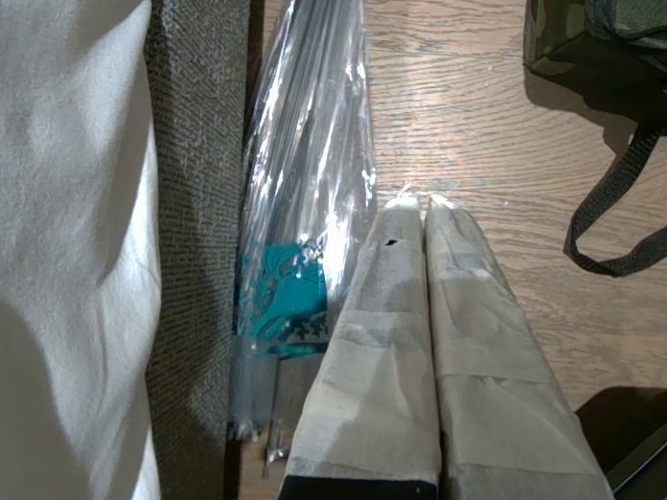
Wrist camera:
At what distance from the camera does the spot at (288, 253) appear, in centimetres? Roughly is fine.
53
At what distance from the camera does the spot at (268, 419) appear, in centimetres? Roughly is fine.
54
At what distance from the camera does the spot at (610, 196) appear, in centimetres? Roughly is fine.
59
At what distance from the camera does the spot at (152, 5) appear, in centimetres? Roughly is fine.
30
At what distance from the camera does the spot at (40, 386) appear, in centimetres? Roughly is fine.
20
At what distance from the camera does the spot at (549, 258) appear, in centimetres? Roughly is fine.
60
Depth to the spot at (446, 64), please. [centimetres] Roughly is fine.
61
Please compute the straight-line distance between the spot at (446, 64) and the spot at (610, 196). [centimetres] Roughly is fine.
21
